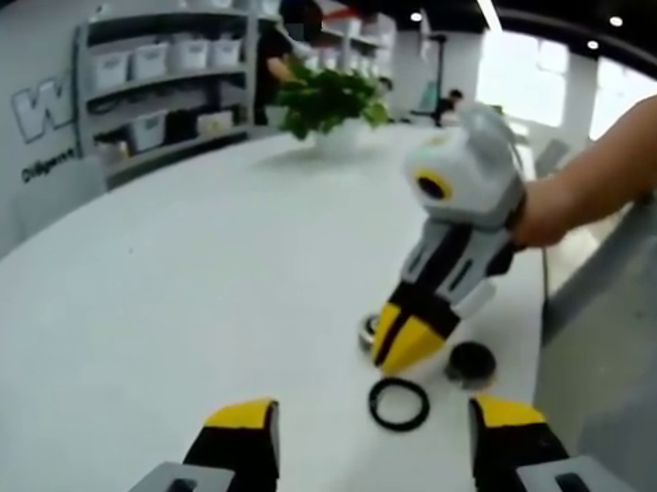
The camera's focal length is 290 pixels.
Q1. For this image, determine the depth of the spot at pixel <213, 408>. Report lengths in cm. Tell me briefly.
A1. Looking through the camera, the spot at pixel <213, 408> is about 19.9 centimetres away.

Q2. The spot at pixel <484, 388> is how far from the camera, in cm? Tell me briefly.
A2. Measured from the camera, the spot at pixel <484, 388> is 19.9 centimetres away.

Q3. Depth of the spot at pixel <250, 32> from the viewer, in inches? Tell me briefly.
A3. Relative to the camera, the spot at pixel <250, 32> sits at a depth of 75.0 inches.

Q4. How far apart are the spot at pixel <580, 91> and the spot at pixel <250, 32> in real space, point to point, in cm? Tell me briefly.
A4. The spot at pixel <580, 91> and the spot at pixel <250, 32> are 477.2 centimetres apart.

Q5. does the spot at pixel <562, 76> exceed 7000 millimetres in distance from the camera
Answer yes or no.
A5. no

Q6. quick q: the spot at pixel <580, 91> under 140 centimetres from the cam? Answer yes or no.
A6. no

